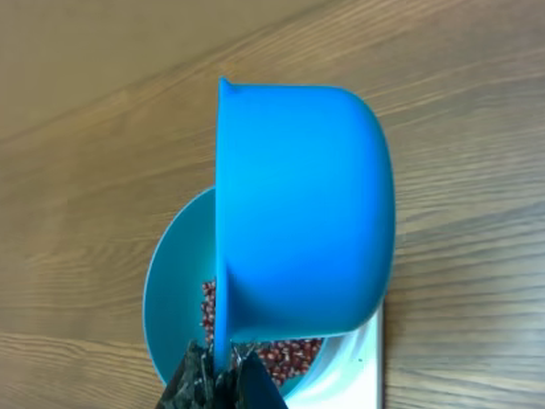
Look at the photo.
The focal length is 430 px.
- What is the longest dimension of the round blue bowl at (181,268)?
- Best guess, 13.9 cm.
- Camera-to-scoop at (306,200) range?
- Roughly 10.4 cm.
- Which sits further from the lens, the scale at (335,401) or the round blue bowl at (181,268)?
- The farther one is the round blue bowl.
